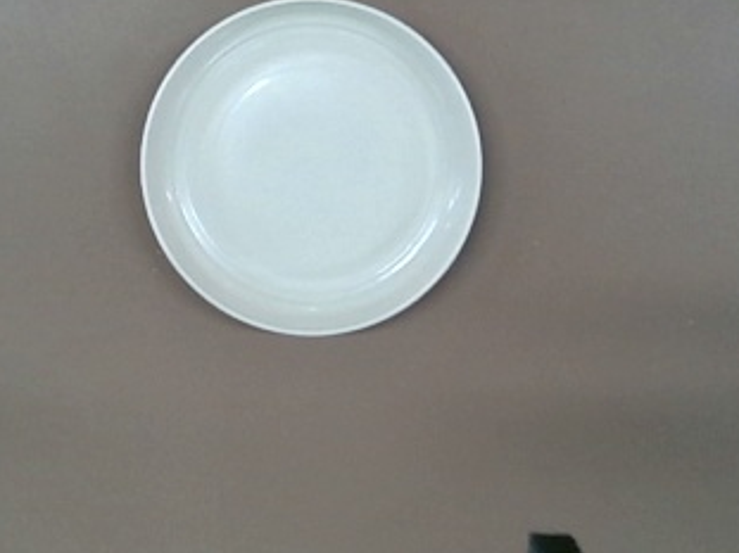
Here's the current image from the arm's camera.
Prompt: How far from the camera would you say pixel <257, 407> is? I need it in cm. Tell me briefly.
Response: The camera depth at pixel <257, 407> is 58.6 cm.

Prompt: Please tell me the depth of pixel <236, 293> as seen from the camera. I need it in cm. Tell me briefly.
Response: In camera coordinates, pixel <236, 293> has a depth of 55.7 cm.

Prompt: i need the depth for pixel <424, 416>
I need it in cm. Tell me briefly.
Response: Measured from the camera, pixel <424, 416> is 58.8 cm away.

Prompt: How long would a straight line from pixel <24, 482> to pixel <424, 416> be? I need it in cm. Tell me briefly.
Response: The distance from pixel <24, 482> to pixel <424, 416> is 26.2 cm.

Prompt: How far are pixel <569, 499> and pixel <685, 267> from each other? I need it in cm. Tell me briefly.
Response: distance from pixel <569, 499> to pixel <685, 267> is roughly 16.4 cm

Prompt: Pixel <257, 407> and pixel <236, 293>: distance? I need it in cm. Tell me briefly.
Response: From pixel <257, 407> to pixel <236, 293> it is 7.9 cm.

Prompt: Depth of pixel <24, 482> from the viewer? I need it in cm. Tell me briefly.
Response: Pixel <24, 482> has a depth from the camera of 59.5 cm.

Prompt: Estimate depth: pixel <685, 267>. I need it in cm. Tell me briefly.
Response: The distance from the camera to pixel <685, 267> is 57.1 cm.

